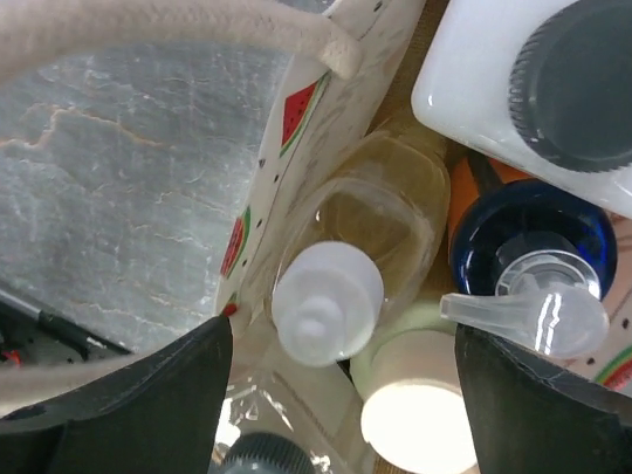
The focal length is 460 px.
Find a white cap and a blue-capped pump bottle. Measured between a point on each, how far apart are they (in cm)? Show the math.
White cap: at (324, 306), depth ≈ 12.0 cm
Blue-capped pump bottle: at (533, 251), depth ≈ 13.7 cm
Difference across the image ≈ 6.4 cm
Depth difference = 13.7 - 12.0 = 1.7 cm
Distance = √(difference across the image² + depth difference²) = √(6.4² + 1.7²) = 6.6 cm
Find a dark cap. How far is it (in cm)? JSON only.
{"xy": [582, 93], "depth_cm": 9.3}
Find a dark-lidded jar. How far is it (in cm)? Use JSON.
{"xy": [266, 473], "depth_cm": 16.0}
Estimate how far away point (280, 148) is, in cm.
15.0
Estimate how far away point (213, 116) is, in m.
0.295
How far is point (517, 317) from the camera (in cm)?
12.8
